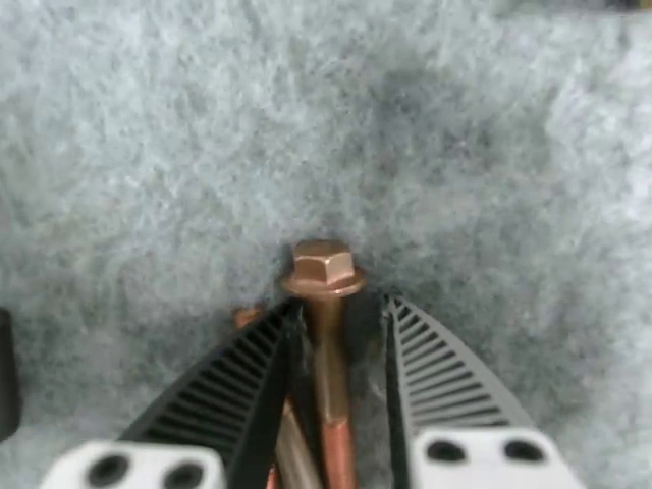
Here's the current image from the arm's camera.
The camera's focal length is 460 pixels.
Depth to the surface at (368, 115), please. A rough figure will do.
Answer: Depth: 4 in.
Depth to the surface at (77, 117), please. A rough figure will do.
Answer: Depth: 4 in.
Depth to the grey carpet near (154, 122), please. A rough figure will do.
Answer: Depth: 4 in.
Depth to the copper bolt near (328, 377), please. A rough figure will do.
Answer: Depth: 4 in.
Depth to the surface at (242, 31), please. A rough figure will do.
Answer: Depth: 4 in.
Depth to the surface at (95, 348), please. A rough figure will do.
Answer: Depth: 5 in.
